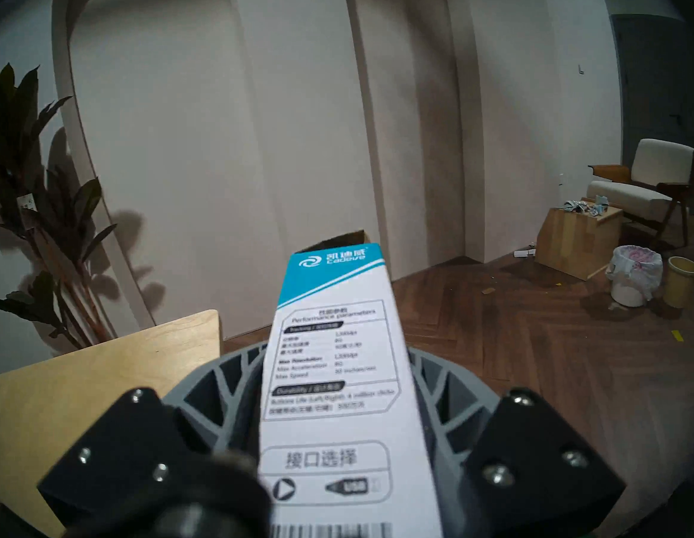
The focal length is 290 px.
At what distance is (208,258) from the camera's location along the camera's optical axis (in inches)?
57.73

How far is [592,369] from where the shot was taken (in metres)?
1.024

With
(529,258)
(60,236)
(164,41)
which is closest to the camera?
(60,236)

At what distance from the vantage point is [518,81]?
166.9 centimetres

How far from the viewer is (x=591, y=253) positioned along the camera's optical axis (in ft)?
4.938

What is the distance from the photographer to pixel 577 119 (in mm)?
2339

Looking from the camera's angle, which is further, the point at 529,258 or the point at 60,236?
the point at 529,258

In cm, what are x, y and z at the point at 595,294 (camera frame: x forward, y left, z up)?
(144.9, -137.8, -14.4)

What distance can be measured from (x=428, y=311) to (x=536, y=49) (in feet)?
6.343

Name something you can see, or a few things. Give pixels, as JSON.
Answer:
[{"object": "carton", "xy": [333, 361]}]

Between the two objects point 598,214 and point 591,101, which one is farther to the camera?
point 591,101

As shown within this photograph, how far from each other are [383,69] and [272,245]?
116.1cm

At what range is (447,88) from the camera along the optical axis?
169.7cm

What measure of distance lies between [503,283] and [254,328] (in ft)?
5.000

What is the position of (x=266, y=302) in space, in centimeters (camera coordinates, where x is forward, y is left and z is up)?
(167.4, 47.1, -20.0)

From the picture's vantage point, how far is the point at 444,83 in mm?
1678

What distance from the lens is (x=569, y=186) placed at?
2529 millimetres

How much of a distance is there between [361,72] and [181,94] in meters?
0.926
